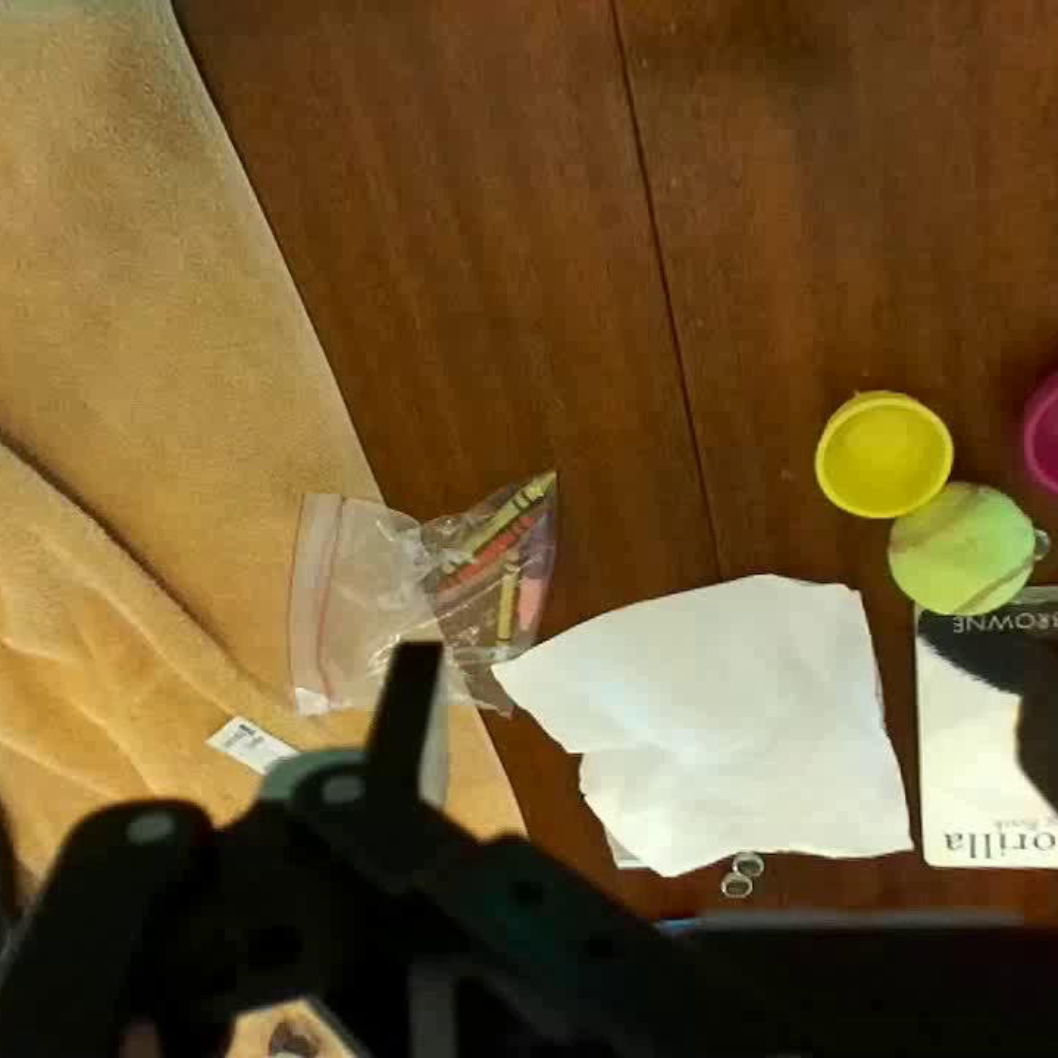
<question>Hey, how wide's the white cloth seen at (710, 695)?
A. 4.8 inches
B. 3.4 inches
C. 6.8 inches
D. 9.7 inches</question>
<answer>C.</answer>
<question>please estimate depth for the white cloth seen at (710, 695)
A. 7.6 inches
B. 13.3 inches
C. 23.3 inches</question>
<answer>C.</answer>
